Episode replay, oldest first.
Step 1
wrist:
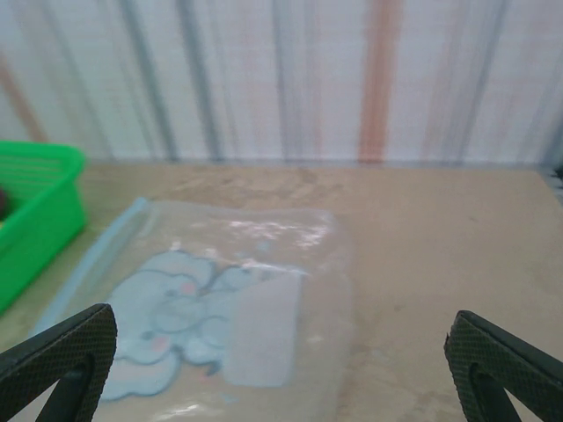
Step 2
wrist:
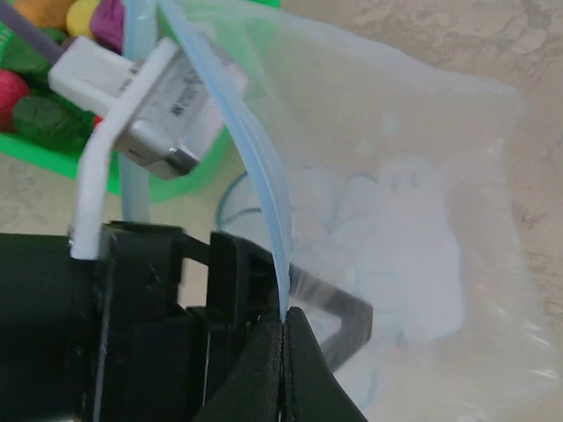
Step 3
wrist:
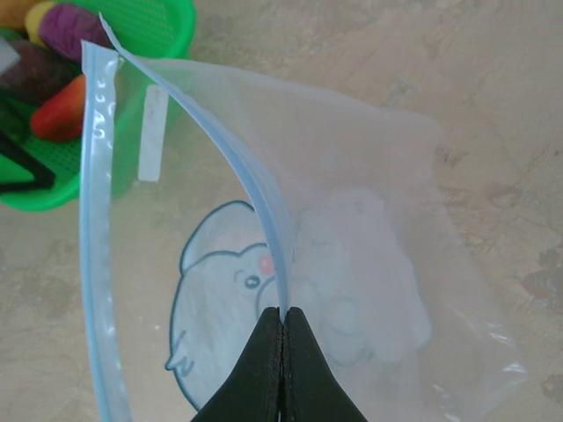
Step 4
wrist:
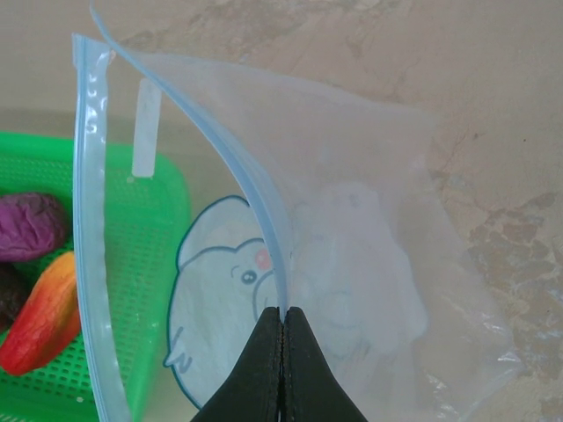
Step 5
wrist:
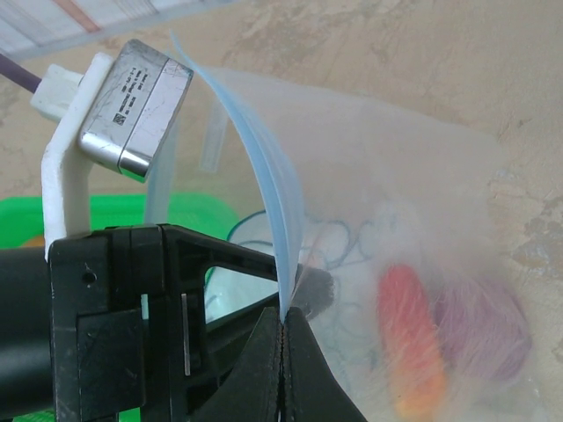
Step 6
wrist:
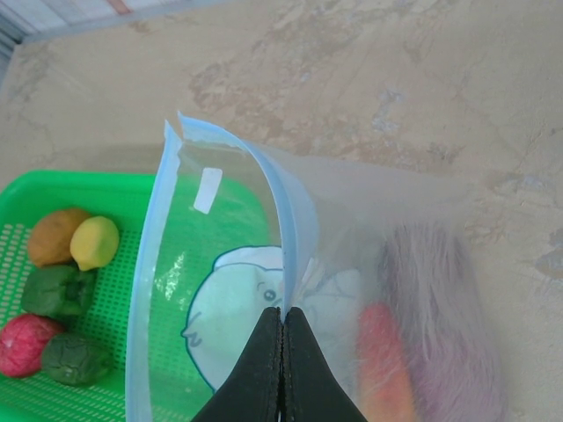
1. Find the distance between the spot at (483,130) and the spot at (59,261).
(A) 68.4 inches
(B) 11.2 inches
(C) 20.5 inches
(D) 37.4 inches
(C) 20.5 inches
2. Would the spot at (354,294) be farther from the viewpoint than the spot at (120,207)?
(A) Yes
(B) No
(B) No
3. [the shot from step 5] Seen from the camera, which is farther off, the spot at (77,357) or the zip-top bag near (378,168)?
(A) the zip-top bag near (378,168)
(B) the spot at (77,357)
(A) the zip-top bag near (378,168)
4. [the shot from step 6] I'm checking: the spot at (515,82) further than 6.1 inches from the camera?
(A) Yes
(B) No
(A) Yes
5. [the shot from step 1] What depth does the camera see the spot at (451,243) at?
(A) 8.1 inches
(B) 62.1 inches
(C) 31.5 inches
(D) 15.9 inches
(D) 15.9 inches
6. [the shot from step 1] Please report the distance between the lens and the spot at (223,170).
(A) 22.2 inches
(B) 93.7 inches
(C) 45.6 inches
(A) 22.2 inches
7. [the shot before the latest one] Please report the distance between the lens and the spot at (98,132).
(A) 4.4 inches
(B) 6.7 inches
(A) 4.4 inches
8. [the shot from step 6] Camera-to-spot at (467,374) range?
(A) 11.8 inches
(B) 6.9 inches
(A) 11.8 inches
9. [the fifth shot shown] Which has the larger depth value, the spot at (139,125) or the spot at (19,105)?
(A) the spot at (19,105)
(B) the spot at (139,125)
(A) the spot at (19,105)
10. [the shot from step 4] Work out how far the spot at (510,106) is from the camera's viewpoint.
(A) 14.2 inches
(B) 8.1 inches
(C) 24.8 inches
(A) 14.2 inches
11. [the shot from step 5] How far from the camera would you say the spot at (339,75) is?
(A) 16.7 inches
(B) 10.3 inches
(A) 16.7 inches
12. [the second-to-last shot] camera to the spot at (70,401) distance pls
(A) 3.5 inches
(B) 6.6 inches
(A) 3.5 inches
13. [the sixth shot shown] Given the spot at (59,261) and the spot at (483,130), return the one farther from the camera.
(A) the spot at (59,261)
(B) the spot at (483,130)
(A) the spot at (59,261)
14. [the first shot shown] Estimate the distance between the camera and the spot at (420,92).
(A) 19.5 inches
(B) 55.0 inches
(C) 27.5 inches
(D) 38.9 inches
(A) 19.5 inches
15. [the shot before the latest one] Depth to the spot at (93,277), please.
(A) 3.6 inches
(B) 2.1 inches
(A) 3.6 inches
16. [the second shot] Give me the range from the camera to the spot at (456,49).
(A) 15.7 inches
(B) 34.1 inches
(A) 15.7 inches
